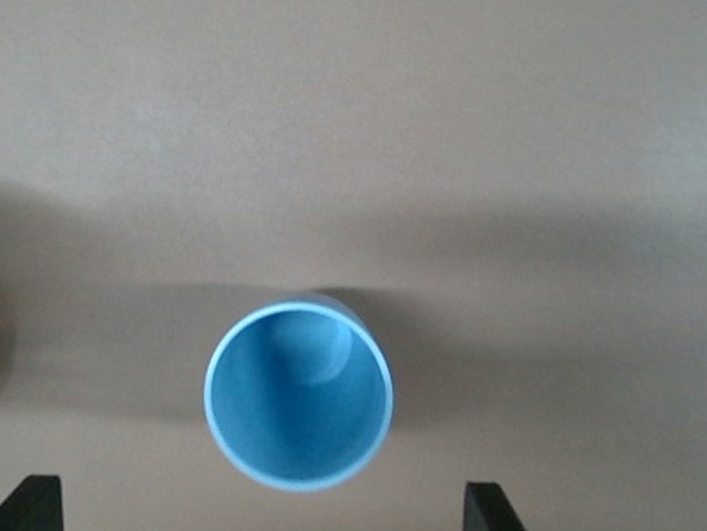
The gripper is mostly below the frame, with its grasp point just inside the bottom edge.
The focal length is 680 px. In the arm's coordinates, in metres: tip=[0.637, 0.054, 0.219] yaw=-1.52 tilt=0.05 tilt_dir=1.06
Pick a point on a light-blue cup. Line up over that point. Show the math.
Light-blue cup: pixel (296, 378)
Spot straight below the gripper: (307, 350)
Error right in the image ≈ -0.007 m
Error up in the image ≈ -0.016 m
Image right, in the arm's axes = (cos(yaw), sin(yaw)) = (cos(-1.52), sin(-1.52)) = (0.051, -0.999)
Image up, in the arm's axes = (-sin(yaw), cos(yaw)) = (0.999, 0.051)
Move = error right × image right + error up × image up = -0.007 × (0.051, -0.999) + (-0.016) × (0.999, 0.051) = (-0.016, 0.006) m
Target = tip + move = (0.637, 0.054) + (-0.016, 0.006) = (0.621, 0.060) m
Length of the move = √((-0.016)² + 0.006²) = 0.017 m
Lined up already (within 0.02 m)? 0.017 < 0.02, so yes
